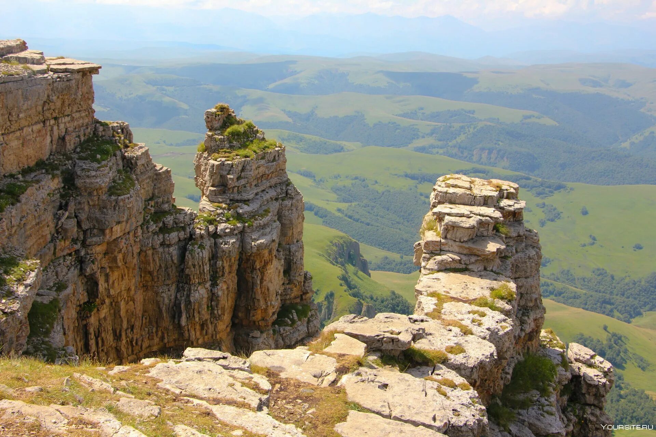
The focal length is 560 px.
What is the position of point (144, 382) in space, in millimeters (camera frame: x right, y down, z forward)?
(-7163, 6390, 21953)

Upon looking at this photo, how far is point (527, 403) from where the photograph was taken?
34500 millimetres

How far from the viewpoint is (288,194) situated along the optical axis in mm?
49031

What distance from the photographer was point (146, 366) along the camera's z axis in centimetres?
2381

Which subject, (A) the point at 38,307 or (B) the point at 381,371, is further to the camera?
(A) the point at 38,307

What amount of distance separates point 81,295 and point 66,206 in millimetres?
5864

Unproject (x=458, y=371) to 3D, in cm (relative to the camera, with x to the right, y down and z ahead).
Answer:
(643, 755, 2775)

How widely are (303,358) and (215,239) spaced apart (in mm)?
18206

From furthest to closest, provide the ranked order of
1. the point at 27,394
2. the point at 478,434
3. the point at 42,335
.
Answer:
the point at 42,335 → the point at 478,434 → the point at 27,394

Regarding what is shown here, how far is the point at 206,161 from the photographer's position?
46000mm

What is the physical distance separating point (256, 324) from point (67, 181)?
19.1m

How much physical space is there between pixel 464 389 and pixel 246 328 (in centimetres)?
2467

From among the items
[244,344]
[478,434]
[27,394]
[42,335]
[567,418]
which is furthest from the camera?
[244,344]

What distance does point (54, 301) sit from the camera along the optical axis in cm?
3172

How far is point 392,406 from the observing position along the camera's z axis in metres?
22.8

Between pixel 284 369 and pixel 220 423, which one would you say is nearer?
pixel 220 423

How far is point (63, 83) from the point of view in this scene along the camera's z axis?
34.7 m

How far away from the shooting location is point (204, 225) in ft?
138

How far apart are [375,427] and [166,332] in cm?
2529

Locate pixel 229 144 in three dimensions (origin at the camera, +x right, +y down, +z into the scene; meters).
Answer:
(-8.19, -6.17, 46.75)

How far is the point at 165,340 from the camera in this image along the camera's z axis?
42.3 m

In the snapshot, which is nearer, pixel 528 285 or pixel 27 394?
pixel 27 394

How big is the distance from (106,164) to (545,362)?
32.0m
